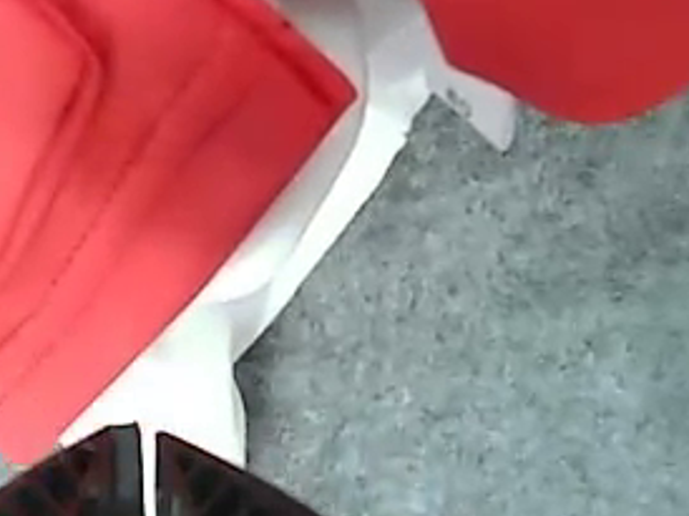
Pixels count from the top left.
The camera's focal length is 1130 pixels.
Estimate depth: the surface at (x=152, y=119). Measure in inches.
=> 5.0 inches
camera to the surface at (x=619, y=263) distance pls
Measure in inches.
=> 8.1 inches
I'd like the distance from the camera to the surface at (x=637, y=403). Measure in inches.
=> 8.5 inches
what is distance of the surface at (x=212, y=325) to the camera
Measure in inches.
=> 7.0 inches
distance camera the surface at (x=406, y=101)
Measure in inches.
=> 7.2 inches
